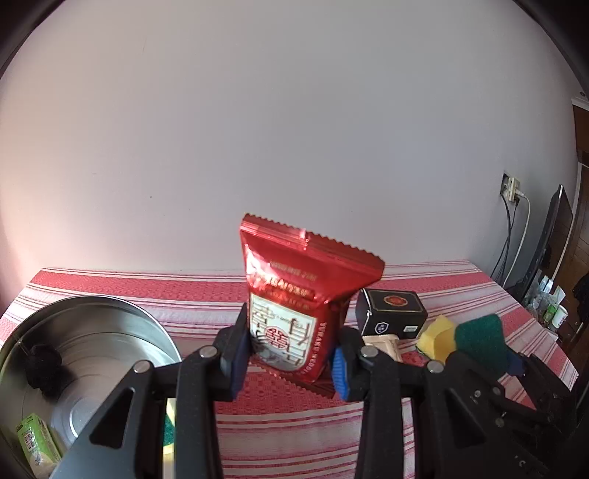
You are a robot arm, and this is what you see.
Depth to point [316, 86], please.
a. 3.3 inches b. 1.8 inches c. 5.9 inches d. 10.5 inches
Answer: d
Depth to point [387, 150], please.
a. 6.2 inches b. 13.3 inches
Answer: b
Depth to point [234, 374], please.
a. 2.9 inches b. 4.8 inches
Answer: a
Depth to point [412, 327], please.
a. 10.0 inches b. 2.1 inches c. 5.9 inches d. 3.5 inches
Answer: a
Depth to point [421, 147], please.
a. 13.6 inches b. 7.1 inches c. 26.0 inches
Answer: a
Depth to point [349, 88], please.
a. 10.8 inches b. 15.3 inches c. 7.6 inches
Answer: a
